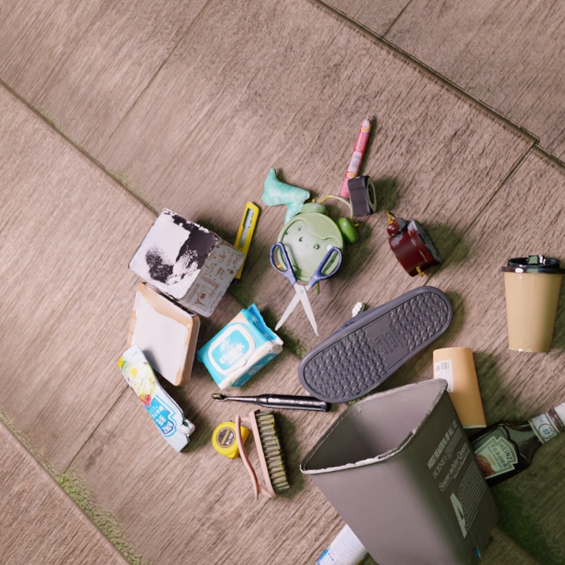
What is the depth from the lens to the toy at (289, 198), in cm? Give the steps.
Edge pixels: (264, 182), (302, 208)
True size across the line of sight ≈ 8.0 cm
Size in the image = √((302 - 264)² + (208 - 182)²) = 46 px
Focal length ≈ 730 px
Distance from the camera = focal length × true size / size in the image = 730 × 8.0 / 46 = 127.0 cm
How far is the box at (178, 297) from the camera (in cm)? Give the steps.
Edge pixels: (215, 234), (153, 368)
True size across the line of sight ≈ 25.5 cm
Size in the image = √((215 - 153)² + (368 - 234)²) = 148 px
Distance from the camera = focal length × true size / size in the image = 730 × 25.5 / 148 = 125.8 cm
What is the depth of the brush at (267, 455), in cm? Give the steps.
Edge pixels: (251, 411), (270, 497)
True size across the line of sight ≈ 14.7 cm
Size in the image = √((270 - 251)² + (497 - 411)²) = 88 px
Distance from the camera = focal length × true size / size in the image = 730 × 14.7 / 88 = 121.9 cm
